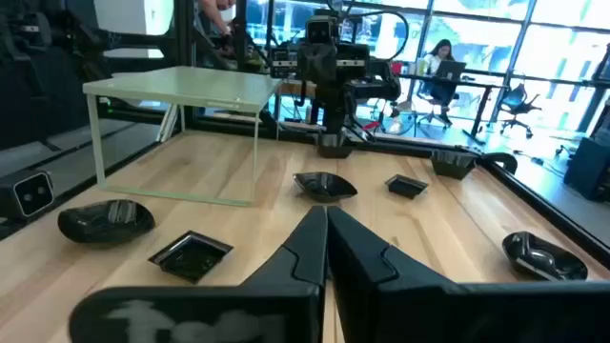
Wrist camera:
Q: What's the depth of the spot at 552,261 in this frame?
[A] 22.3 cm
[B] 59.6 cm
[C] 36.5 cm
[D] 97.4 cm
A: C
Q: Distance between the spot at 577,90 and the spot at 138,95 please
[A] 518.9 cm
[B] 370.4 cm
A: A
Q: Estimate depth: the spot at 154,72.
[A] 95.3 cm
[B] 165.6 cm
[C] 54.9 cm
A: C
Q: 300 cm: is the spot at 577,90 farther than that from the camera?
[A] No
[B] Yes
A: B
